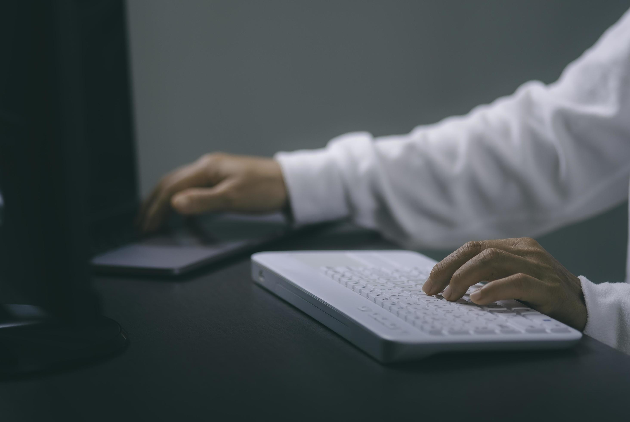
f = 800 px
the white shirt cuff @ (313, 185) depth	38 in
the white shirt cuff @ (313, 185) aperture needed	4 in
